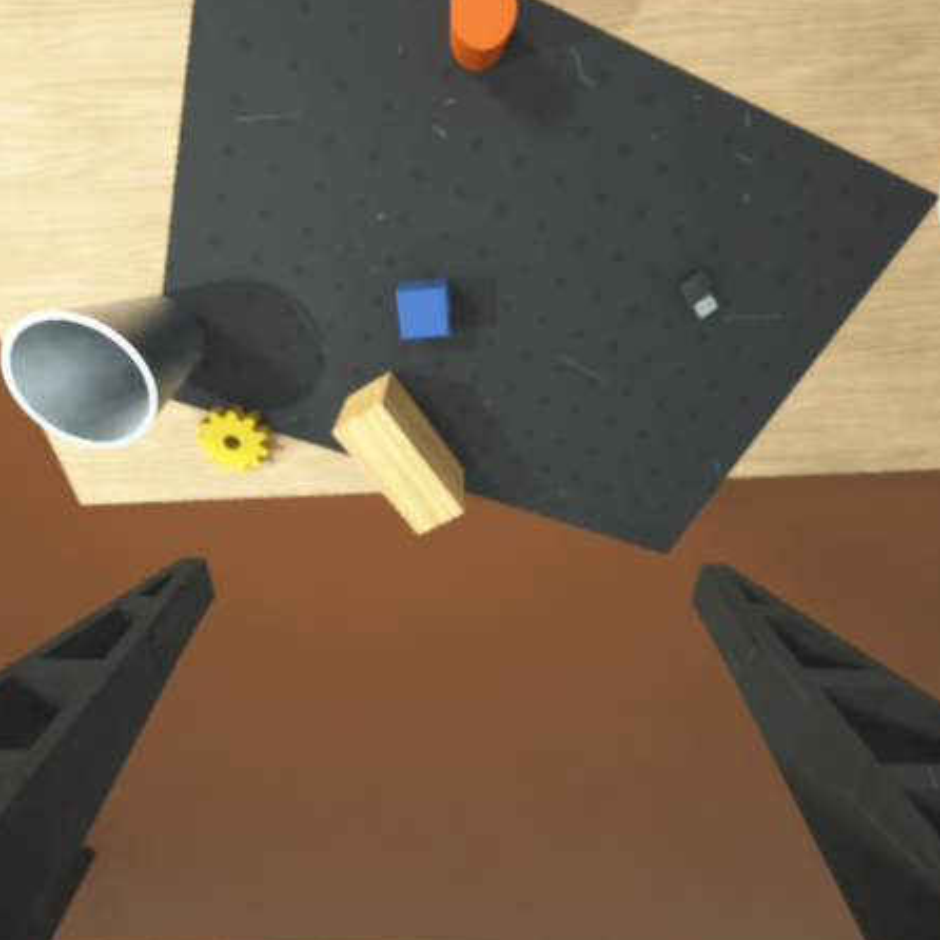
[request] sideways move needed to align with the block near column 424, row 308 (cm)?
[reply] 1.9 cm left
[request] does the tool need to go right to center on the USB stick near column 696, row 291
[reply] yes
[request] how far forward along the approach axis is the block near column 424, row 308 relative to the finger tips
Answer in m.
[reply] 0.220 m
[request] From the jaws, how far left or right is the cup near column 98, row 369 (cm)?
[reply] 23.3 cm left
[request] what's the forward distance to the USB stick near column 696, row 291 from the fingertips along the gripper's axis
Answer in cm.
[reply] 24.2 cm
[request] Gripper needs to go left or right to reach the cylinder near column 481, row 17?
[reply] right
